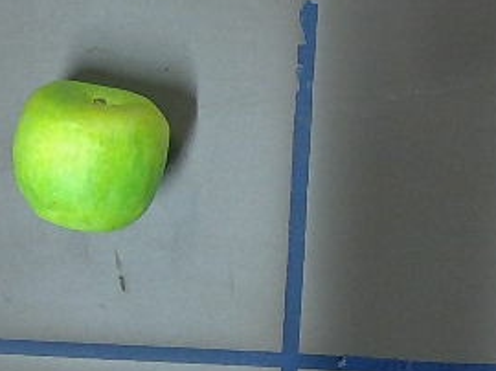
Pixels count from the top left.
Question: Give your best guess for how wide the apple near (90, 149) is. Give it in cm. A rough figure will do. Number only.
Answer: 8

